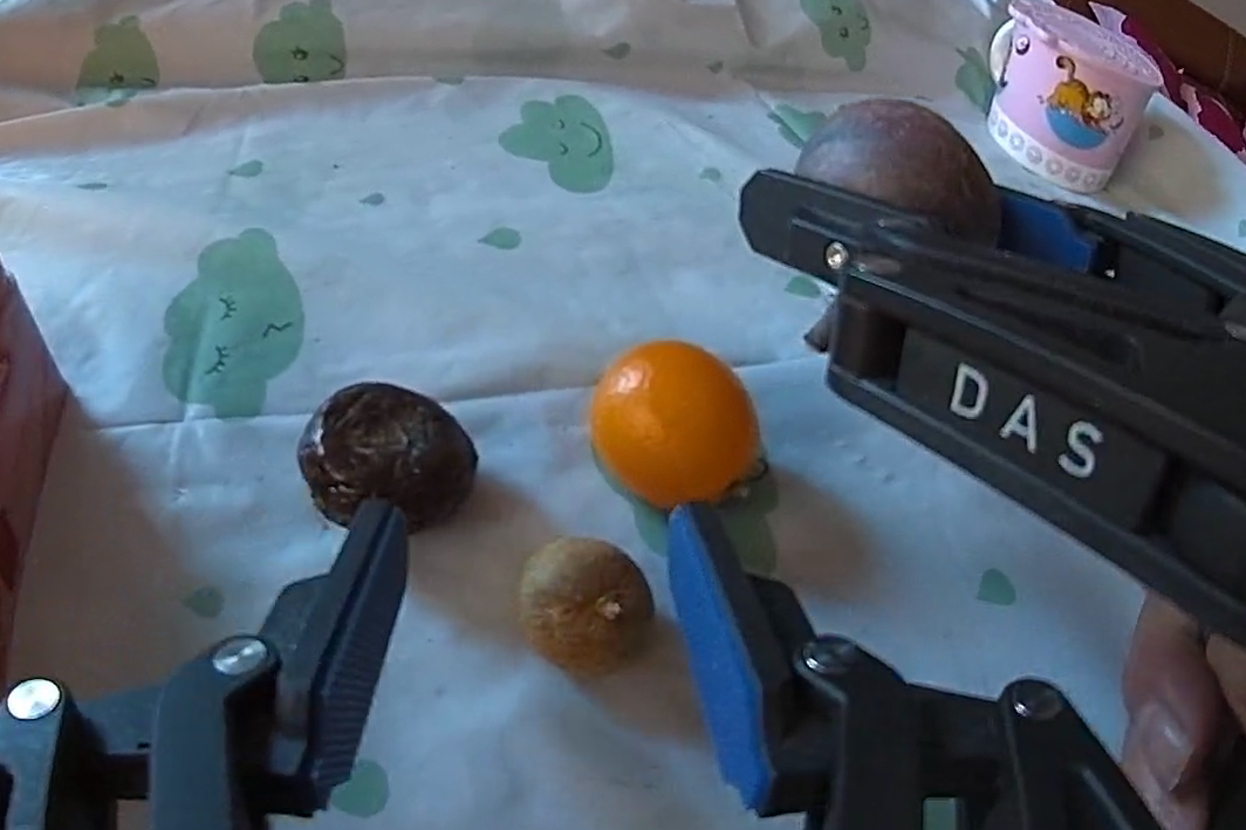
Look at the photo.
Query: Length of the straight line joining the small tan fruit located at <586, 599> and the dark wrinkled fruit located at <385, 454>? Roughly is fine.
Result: 0.05 m or so.
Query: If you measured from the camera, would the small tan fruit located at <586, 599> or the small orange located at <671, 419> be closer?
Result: The small tan fruit, I think.
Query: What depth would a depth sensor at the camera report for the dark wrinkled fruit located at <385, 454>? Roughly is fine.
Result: Roughly 0.14 m from the viewpoint.
